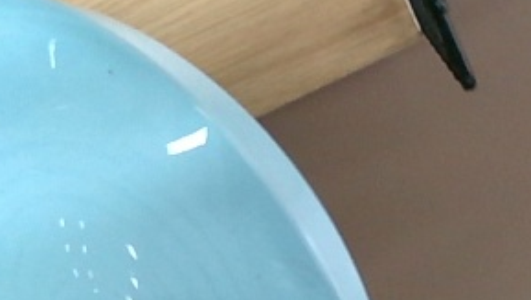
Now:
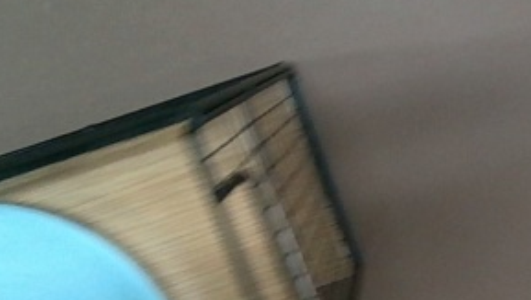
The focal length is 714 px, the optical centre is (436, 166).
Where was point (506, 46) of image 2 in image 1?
out of view
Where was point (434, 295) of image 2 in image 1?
[477, 13]
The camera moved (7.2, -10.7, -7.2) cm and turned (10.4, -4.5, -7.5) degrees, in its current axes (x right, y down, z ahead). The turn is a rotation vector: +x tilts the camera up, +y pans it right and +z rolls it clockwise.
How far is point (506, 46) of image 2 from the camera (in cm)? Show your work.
In image 1: out of view, so can't triangulate
Depth ~ 50.2 cm
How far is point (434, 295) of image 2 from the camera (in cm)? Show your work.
In image 1: (477, 13)
Lens distortion: small
With the camera's turn undone = (477, 13) rotated by (-10.4, 4.5, 7.5) degrees = (543, 154)
Disparity in y = 154 - 295 = -141 px
Pixels from centre = 154 - 166 = -12 px
Depth = (focal length * move down - pixels from centre * move ahead) / disparity = (714 * (-10.7) - (-12) * (-7.2)) / (-141) = (-7639.8 - 86.4) / (-141) = -7726.2 / (-141) = 54.8 cm
